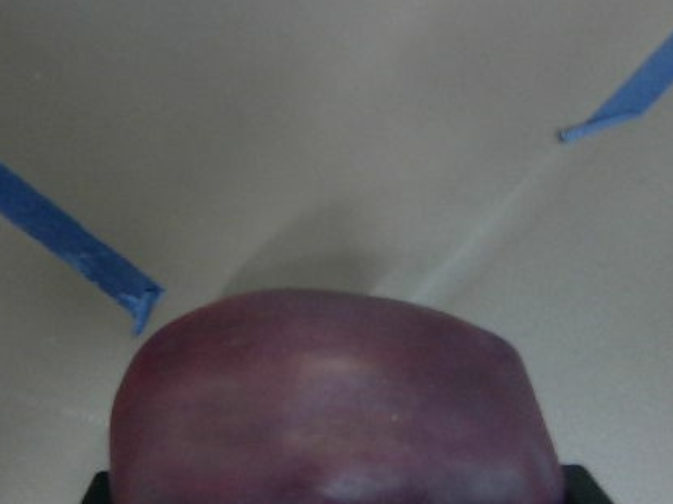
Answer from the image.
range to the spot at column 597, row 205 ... 20.3 centimeters
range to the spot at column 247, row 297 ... 16.1 centimeters
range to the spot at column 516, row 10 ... 18.4 centimeters
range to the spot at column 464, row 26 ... 18.3 centimeters
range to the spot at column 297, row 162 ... 18.5 centimeters
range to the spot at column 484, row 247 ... 20.1 centimeters
